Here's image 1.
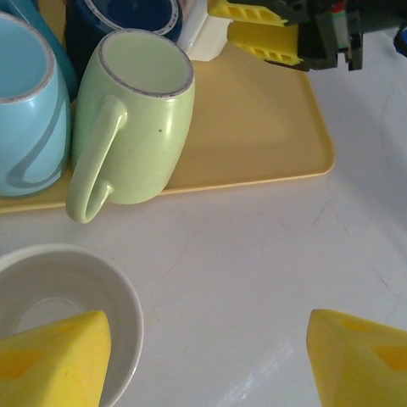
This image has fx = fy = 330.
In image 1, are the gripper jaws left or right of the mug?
right
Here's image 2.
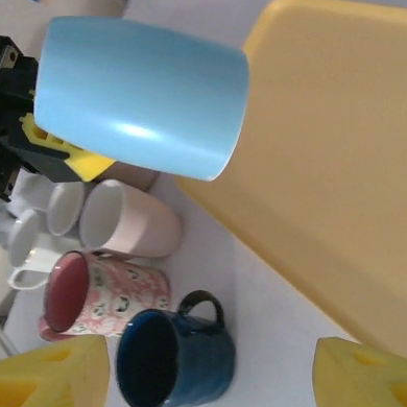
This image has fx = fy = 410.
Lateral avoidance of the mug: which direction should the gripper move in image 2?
right
